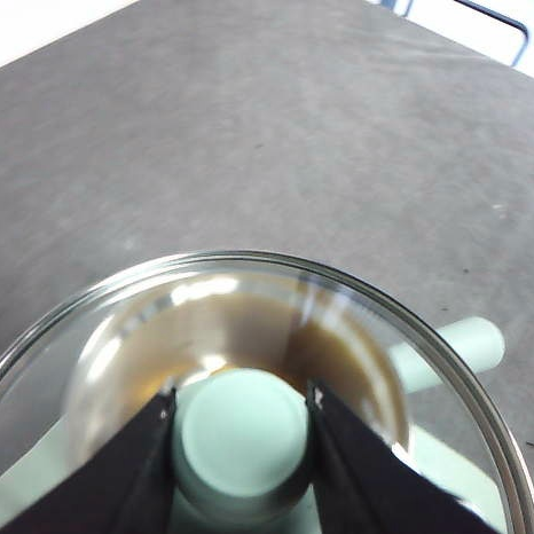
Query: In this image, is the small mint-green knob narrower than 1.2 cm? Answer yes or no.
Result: No.
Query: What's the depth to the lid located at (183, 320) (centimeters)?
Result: 17.3
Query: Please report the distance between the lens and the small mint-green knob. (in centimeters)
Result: 10.6
